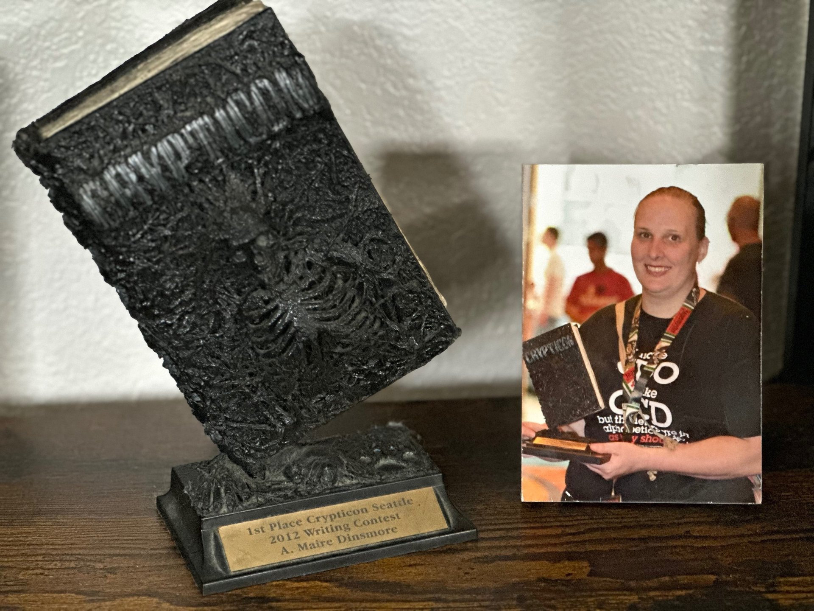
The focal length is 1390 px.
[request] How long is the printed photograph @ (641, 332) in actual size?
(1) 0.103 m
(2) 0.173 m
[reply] (2)
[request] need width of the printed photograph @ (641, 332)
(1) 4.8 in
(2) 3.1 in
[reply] (1)
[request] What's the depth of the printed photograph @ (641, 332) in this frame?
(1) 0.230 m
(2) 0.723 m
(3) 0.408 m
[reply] (2)
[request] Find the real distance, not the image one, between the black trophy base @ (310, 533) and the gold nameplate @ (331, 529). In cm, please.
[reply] 1.1 cm
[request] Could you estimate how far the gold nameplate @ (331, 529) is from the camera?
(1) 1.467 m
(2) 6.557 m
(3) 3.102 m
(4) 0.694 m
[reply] (4)
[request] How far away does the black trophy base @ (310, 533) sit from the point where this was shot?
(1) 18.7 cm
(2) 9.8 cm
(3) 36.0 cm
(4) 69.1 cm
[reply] (4)
